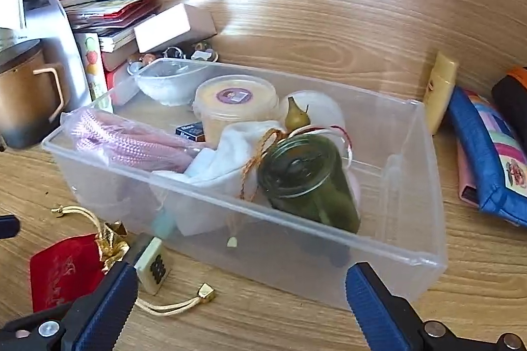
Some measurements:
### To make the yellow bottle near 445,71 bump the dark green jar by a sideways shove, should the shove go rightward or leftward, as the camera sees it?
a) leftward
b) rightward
a

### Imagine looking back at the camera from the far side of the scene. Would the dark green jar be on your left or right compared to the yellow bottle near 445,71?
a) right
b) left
a

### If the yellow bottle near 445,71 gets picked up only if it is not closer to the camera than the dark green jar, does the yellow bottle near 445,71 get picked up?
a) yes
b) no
a

